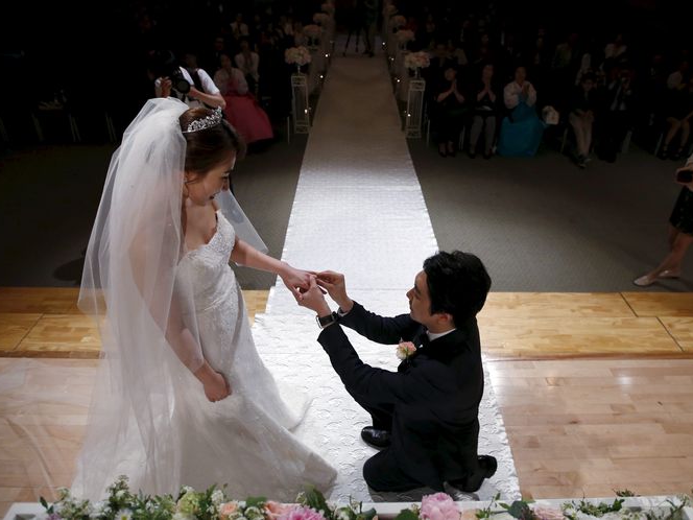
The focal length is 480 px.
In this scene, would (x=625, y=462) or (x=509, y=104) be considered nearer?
(x=625, y=462)

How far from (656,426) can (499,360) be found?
35.2 inches

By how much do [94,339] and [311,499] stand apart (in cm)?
233

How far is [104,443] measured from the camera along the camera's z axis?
1.78 m

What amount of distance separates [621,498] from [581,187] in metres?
5.09

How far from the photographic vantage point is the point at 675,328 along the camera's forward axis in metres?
3.36

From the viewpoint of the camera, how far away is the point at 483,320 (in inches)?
135

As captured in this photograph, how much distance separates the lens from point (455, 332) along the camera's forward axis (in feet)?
5.59

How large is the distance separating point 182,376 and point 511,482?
1.65 metres

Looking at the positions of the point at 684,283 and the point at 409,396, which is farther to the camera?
the point at 684,283

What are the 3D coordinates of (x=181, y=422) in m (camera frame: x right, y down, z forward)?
(-0.67, 0.66, 1.94)

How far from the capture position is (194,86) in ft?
12.9

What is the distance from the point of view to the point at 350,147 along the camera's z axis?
22.3 feet

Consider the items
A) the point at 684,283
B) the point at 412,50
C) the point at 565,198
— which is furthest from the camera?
the point at 412,50

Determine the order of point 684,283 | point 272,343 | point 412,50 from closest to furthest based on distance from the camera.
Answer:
point 272,343
point 684,283
point 412,50

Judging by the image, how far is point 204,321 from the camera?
1.81 metres

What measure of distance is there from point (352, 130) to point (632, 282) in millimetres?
4694

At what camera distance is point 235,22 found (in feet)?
31.1

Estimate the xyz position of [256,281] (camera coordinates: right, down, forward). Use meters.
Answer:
(-0.75, 0.18, 3.98)

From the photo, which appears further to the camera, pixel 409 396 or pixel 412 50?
pixel 412 50

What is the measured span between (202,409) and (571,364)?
2265 millimetres

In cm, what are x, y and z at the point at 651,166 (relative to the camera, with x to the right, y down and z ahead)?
(415, -127, 642)

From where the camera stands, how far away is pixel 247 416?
1982 mm
